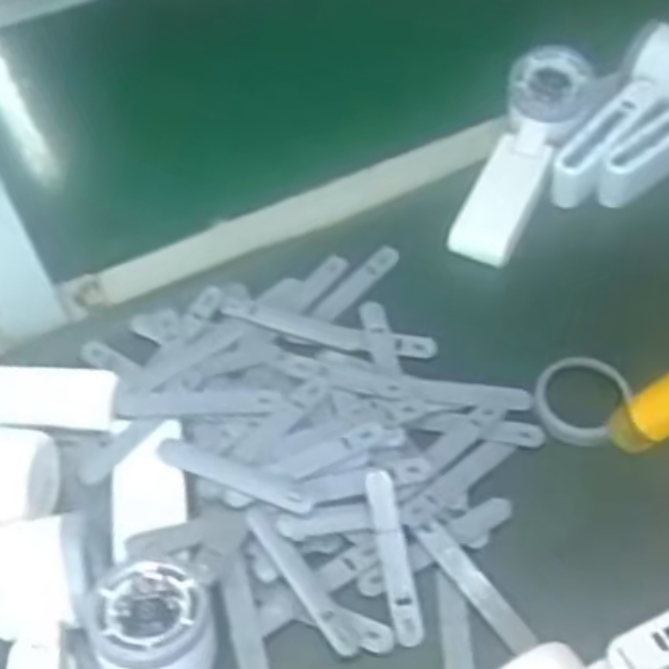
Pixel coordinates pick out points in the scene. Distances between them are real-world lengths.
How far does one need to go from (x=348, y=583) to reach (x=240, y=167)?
810 mm

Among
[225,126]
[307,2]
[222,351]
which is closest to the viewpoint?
[222,351]

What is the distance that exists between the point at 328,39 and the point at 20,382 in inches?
25.67

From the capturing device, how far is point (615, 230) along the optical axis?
681 mm

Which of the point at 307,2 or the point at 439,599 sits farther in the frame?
the point at 307,2

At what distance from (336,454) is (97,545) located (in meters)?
0.14

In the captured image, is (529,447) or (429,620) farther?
(529,447)

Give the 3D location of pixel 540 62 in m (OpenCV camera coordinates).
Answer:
(0.144, -0.188, 0.702)

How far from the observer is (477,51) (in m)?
1.25

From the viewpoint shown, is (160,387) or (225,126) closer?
(160,387)

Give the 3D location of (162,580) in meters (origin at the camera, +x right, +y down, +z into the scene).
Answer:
(-0.084, 0.121, 0.493)

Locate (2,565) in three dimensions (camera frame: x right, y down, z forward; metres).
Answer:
(-0.167, 0.117, 0.511)

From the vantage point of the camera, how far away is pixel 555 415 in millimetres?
594

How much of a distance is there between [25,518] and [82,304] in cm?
18.0

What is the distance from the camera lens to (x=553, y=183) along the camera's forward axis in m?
0.68

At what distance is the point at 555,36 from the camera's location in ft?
4.20

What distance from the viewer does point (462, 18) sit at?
3.877ft

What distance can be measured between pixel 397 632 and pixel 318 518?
7.4 cm

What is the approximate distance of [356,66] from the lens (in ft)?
3.88

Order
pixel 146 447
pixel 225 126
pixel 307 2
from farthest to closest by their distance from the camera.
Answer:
1. pixel 225 126
2. pixel 307 2
3. pixel 146 447

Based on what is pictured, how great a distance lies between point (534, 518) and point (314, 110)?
0.74 m

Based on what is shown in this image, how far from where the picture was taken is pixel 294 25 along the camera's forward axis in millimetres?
1071

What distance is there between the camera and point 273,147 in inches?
49.06
